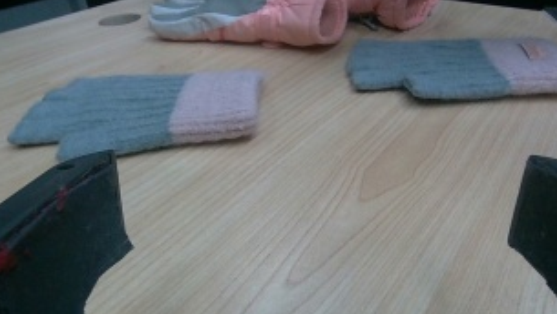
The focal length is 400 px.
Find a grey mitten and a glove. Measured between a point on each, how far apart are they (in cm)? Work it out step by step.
Grey mitten: pixel (126, 114), depth ≈ 25.5 cm
Glove: pixel (254, 8), depth ≈ 35.9 cm
Gap across the image ≈ 13.1 cm
Depth gap = 35.9 - 25.5 = 10.4 cm
Distance = sqrt(gap across the image^2 + depth gap^2) = sqrt(13.1^2 + 10.4^2) = 16.7 cm
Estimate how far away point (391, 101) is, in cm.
27.2
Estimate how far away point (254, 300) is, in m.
0.151
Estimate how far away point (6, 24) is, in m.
1.462
